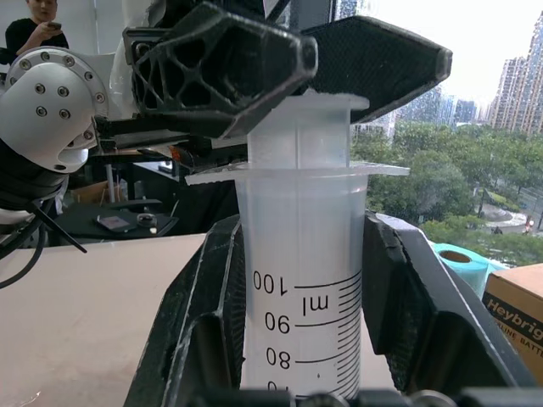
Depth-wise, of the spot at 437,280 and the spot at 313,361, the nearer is the spot at 437,280.
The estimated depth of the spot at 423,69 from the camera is 78 mm.
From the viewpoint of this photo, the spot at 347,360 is 91 mm away.
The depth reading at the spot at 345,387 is 91 mm.
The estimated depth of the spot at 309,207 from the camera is 79 mm.
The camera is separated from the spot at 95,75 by 183 mm.
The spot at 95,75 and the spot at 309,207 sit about 163 mm from each other.
